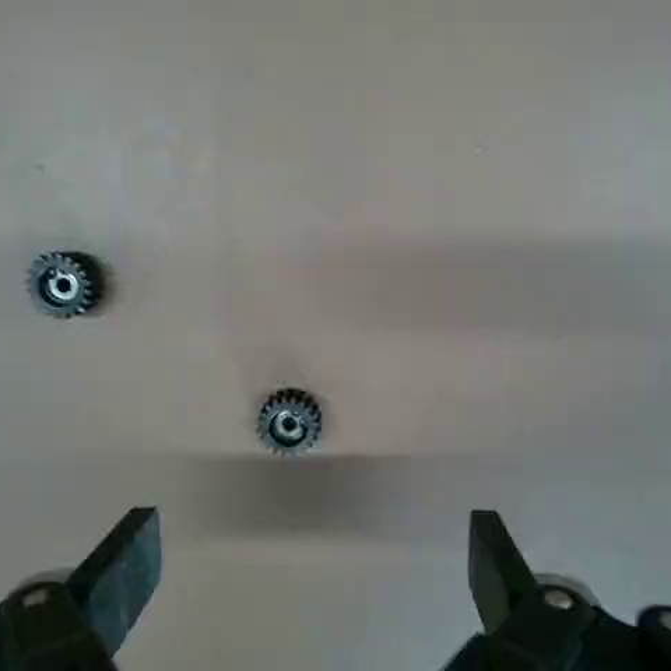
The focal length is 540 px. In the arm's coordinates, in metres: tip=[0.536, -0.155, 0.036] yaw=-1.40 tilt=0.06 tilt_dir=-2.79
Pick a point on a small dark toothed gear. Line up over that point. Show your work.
Small dark toothed gear: at (290, 425)
Going straight down, the gripper lands at: (323, 464)
Gap right in the picture ≈ -0.011 m
Gap up in the picture ≈ 0.017 m
Picture right, in the arm's axes = (cos(yaw), sin(yaw)) = (cos(-1.40), sin(-1.40)) = (0.170, -0.985)
Picture up, in the arm's axes = (-sin(yaw), cos(yaw)) = (0.985, 0.170)
Move = gap right × picture right + gap up × picture up = -0.011 × (0.170, -0.985) + 0.017 × (0.985, 0.170) = (0.015, 0.014) m
Target = tip + move = (0.536, -0.155) + (0.015, 0.014) = (0.551, -0.141) m
Length of the move = √(0.015² + 0.014²) = 0.021 m
Lined up to begin with (within 0.02 m)? 0.021 ≥ 0.02, so no
